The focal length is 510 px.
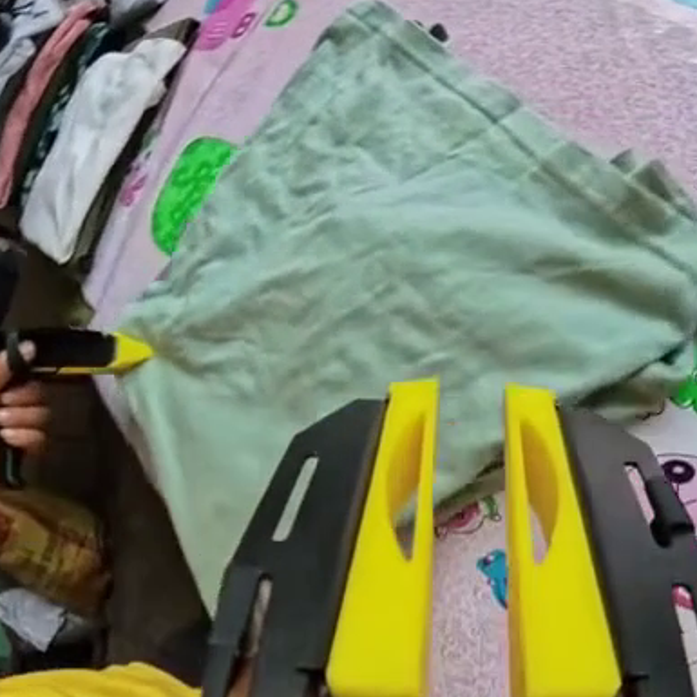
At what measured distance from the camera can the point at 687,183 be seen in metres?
0.261

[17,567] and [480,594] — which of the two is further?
[17,567]

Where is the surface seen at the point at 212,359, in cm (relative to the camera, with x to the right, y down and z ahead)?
(-11.7, 0.8, 43.8)

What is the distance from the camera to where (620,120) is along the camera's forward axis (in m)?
0.298

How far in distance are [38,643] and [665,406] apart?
122.86 inches

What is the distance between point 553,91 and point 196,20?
748 millimetres

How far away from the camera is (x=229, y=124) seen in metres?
0.611

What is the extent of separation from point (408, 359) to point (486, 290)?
0.066 m

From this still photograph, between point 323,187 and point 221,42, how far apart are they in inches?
20.14

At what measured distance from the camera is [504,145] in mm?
326

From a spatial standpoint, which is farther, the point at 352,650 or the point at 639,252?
the point at 639,252

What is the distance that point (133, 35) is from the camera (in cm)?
104.9

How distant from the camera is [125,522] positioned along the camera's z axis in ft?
7.960

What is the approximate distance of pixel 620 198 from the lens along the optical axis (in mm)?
263

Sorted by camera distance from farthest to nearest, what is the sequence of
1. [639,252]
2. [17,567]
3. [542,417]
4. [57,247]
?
[17,567], [57,247], [639,252], [542,417]

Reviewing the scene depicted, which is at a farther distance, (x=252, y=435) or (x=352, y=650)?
(x=252, y=435)

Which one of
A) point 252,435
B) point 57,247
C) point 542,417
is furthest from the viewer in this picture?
point 57,247

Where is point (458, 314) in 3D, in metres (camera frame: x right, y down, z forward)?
(0.066, -0.021, 0.303)

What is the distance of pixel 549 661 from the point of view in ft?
0.182

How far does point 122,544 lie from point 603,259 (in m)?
2.737

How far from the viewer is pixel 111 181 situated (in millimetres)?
823

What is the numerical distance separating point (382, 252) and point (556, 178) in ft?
0.410

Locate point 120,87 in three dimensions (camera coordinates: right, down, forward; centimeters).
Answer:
(-42.7, -46.4, 83.3)
